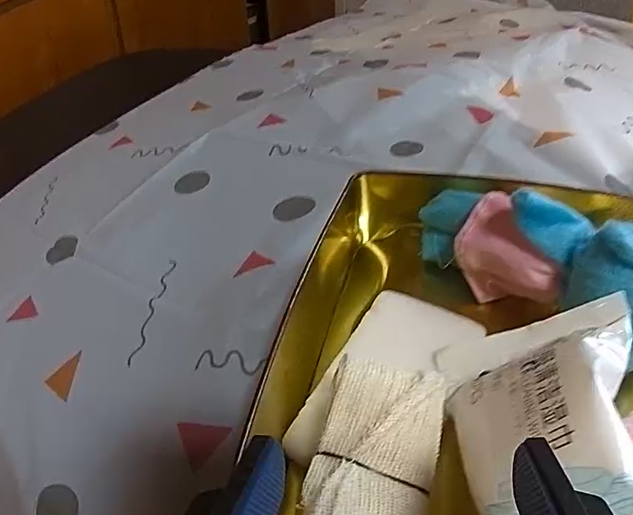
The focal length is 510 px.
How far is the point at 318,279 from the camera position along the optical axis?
0.244 m

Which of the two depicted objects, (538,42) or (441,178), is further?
(538,42)

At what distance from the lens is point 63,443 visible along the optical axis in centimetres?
22.9

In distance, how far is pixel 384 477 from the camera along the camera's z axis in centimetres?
16.2

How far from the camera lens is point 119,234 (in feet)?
1.209

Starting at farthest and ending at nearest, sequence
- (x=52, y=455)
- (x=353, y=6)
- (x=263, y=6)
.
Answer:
(x=353, y=6), (x=263, y=6), (x=52, y=455)

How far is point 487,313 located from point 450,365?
0.212 feet

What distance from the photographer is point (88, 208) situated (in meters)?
0.405

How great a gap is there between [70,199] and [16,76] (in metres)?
0.525

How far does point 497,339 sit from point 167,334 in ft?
0.592

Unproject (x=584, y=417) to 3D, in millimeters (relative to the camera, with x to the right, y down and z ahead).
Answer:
(81, 48, 132)

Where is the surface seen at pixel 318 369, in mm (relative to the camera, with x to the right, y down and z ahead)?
(0, 55, 246)

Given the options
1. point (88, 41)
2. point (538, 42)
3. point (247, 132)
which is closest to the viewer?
point (247, 132)

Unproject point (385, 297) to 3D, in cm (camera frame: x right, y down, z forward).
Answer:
(3.4, 2.0, 24.9)

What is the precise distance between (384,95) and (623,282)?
0.344 m

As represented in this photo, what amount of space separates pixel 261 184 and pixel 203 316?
14.0 centimetres

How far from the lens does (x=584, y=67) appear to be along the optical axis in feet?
1.574

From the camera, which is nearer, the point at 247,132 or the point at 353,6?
the point at 247,132

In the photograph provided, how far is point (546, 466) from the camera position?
9.0 cm

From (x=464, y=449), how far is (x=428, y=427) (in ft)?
0.051

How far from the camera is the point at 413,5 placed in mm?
833

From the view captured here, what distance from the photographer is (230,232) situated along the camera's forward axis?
0.350 m
